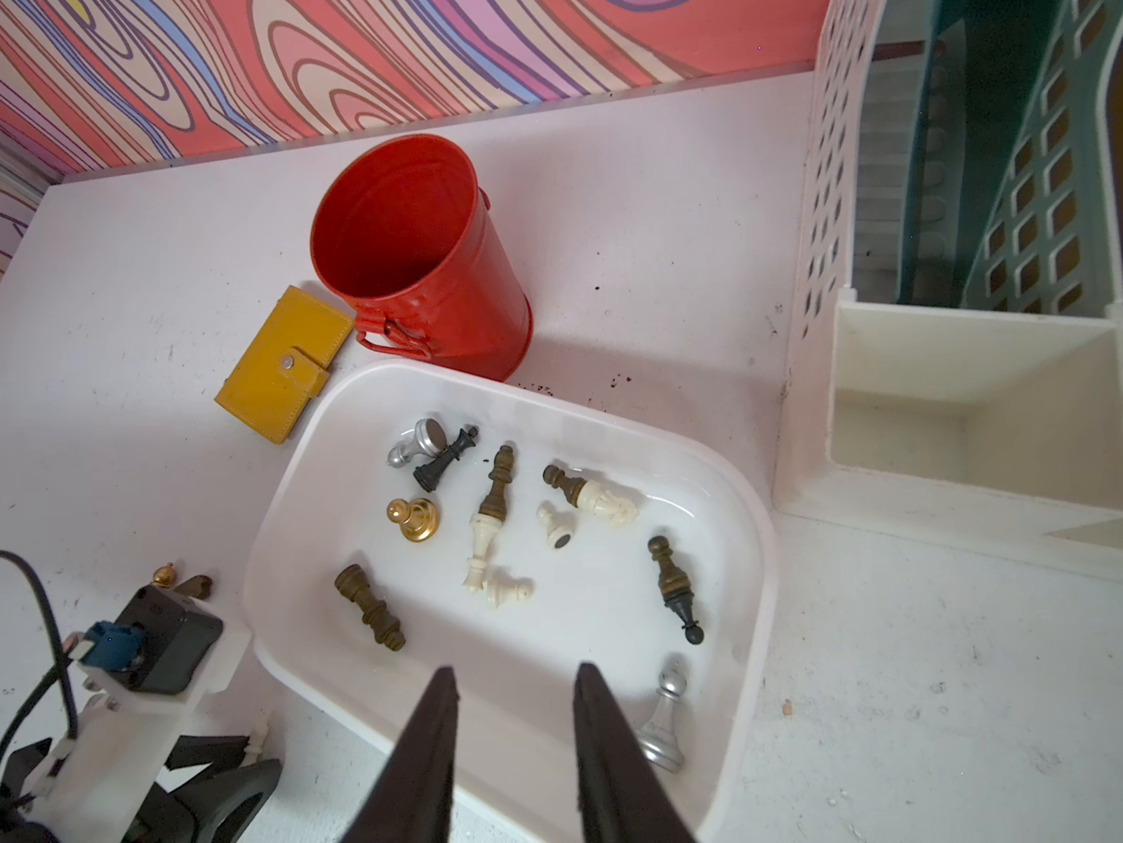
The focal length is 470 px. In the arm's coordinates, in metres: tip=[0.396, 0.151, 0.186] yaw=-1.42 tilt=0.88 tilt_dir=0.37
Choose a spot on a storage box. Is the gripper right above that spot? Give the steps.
Storage box: pixel (596, 619)
Going straight down, the gripper lands at: (602, 649)
Gap right in the image ≈ -0.003 m
Gap up in the image ≈ 0.014 m
Image right, in the arm's axes = (cos(yaw), sin(yaw)) = (cos(-1.42), sin(-1.42)) = (0.150, -0.989)
Image up, in the arm's axes = (-sin(yaw), cos(yaw)) = (0.989, 0.150)
Move = gap right * image right + gap up * image up = -0.003 * (0.150, -0.989) + 0.014 * (0.989, 0.150) = (0.013, 0.005) m
New position = tip + move = (0.396, 0.151) + (0.013, 0.005) = (0.409, 0.156) m
Length of the move = sqrt(0.013^2 + 0.005^2) = 0.014 m
Lined up (within 0.02 m)? 0.014 < 0.02, so yes
